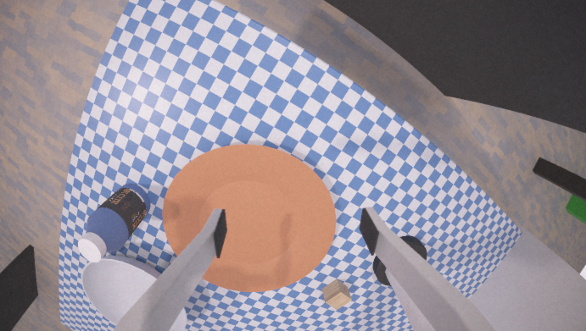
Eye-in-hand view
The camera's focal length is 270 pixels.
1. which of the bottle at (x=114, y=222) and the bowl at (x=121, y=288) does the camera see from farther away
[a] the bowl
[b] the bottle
a
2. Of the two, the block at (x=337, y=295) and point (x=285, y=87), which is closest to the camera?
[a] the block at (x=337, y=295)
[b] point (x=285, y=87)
b
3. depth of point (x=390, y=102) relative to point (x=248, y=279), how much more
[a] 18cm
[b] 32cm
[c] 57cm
c
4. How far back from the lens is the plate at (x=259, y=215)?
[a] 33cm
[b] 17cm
a
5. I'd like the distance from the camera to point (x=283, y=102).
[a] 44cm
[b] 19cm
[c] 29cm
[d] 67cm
c
